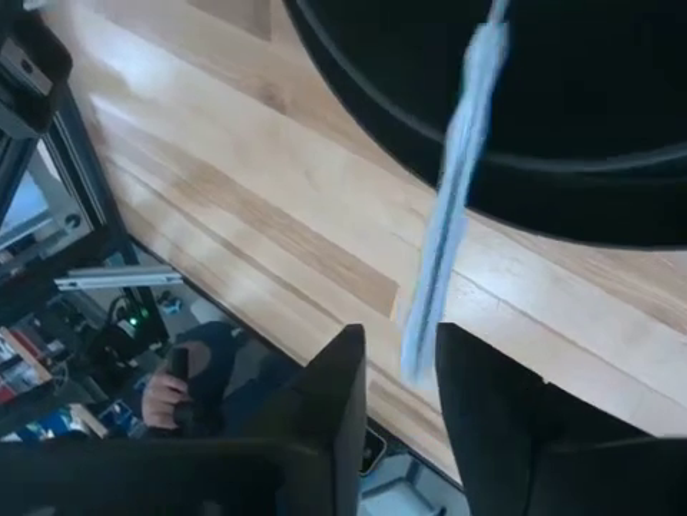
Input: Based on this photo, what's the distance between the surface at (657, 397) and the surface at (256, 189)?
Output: about 0.303 metres
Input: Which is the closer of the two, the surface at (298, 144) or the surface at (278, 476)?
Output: the surface at (278, 476)
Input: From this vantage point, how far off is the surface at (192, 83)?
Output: about 0.343 metres
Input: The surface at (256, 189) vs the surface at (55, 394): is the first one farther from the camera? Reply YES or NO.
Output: NO
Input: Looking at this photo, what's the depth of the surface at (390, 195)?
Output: about 0.283 metres
